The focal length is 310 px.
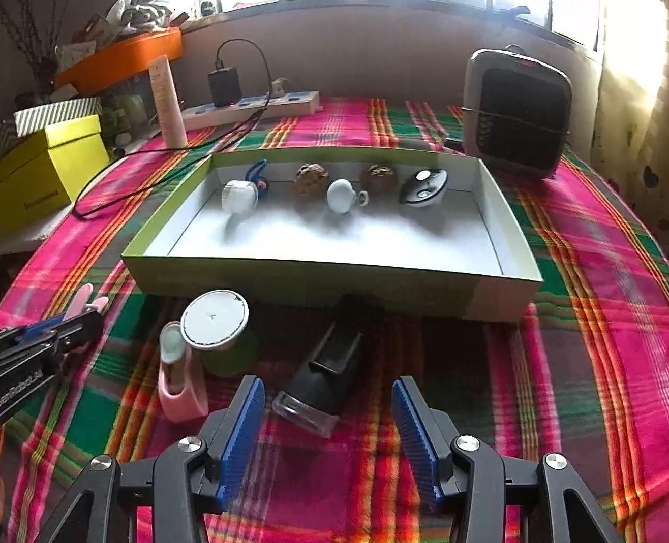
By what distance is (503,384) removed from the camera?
13.4 centimetres

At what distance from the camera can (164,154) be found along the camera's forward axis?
1.255 ft

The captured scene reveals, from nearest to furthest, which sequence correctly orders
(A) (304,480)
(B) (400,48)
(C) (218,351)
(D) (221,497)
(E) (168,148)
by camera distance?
(D) (221,497)
(A) (304,480)
(C) (218,351)
(E) (168,148)
(B) (400,48)

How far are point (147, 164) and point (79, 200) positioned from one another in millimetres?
113

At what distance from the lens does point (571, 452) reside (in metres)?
0.102

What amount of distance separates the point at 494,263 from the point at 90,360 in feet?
0.909

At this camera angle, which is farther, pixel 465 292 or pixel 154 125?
pixel 154 125

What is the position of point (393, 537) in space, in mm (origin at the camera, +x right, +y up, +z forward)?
(25, -104, 88)

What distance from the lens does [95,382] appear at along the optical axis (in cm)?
14.0

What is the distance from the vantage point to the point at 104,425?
122mm

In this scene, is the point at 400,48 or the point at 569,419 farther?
the point at 400,48

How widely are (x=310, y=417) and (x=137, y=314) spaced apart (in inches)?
5.49

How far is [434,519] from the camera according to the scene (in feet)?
0.302

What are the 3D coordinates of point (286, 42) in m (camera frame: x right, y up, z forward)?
(-0.090, 0.470, 0.505)

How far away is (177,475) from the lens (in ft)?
0.187

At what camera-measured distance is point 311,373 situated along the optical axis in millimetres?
126

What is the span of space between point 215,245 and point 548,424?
9.42 inches

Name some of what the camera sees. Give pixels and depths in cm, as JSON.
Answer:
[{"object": "white lid", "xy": [216, 325], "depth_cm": 13.0}, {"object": "green-walled white tray", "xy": [328, 282], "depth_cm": 15.3}, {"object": "white ball", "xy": [343, 195], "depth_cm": 22.1}, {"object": "black heater", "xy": [516, 117], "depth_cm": 24.7}, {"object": "pink holder", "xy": [180, 376], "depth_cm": 12.5}]
